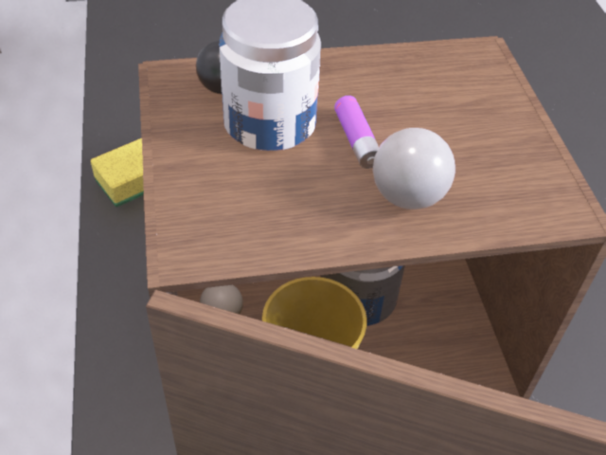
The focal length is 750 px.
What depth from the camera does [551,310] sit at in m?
0.624

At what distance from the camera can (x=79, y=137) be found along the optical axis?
2.265 meters

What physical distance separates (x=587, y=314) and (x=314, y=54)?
1.452 feet

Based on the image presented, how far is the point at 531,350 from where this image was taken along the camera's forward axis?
67.0 centimetres

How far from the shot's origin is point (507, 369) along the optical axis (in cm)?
72.7

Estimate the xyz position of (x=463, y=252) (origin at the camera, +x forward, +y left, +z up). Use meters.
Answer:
(0.512, -0.110, -0.017)

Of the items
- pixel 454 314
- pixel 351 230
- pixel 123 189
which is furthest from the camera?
pixel 123 189

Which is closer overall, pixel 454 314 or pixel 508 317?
pixel 508 317

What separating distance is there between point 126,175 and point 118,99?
0.184 m

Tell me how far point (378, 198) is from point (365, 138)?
0.158ft

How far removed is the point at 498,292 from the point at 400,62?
247mm

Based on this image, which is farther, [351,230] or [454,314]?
[454,314]

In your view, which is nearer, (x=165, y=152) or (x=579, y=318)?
(x=165, y=152)

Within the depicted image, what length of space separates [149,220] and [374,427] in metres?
0.208

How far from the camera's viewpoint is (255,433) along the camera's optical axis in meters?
0.559

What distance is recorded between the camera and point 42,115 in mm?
2327

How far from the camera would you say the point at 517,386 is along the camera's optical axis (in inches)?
27.97

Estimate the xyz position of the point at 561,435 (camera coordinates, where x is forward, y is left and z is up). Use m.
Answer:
(0.431, -0.149, -0.120)

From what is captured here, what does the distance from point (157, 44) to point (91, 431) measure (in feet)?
1.947

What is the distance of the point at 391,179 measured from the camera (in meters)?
0.503

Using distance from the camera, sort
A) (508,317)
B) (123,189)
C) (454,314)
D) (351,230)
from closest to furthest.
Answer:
(351,230)
(508,317)
(454,314)
(123,189)

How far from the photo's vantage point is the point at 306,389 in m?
0.486

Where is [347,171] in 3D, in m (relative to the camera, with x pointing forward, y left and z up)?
(0.560, -0.033, 0.042)
